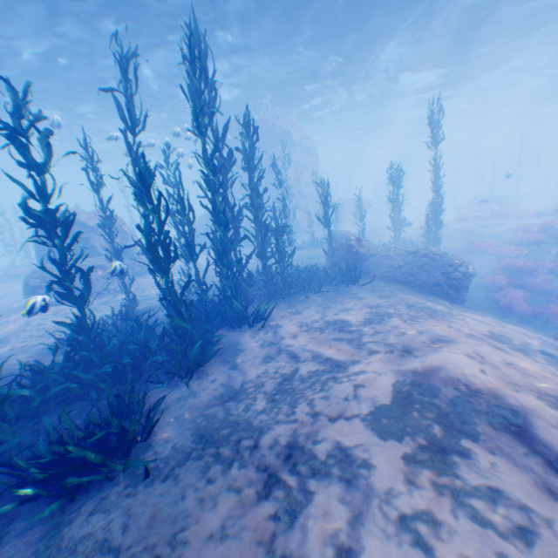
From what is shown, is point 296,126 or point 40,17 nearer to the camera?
point 40,17

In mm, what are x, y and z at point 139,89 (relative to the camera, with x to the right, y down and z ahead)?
(-10180, -13796, 20297)

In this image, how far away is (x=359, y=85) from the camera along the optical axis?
81.2 ft

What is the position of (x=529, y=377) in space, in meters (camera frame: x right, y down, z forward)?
(3.32, 1.30, 3.69)

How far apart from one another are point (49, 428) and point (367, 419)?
4765 millimetres

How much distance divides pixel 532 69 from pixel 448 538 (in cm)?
3962

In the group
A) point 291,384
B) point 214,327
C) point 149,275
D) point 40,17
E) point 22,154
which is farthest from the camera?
point 149,275

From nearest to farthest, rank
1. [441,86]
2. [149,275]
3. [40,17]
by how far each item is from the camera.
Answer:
[40,17], [149,275], [441,86]

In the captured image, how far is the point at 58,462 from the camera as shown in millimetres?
4020

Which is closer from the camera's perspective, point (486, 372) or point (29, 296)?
point (486, 372)

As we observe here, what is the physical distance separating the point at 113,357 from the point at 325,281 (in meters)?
7.80

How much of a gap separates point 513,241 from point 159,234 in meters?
20.5

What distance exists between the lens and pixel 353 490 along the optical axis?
2.52m

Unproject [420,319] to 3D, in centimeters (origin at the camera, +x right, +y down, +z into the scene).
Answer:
(359, 103, 707)

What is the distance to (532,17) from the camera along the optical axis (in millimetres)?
17516

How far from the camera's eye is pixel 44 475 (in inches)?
143

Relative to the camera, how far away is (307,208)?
93.4ft

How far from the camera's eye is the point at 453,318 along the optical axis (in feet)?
25.8

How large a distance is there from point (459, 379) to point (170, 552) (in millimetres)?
3627

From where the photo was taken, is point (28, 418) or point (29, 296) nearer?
point (28, 418)

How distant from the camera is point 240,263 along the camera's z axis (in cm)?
997

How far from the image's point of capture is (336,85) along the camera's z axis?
24297 millimetres

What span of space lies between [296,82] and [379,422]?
85.7ft
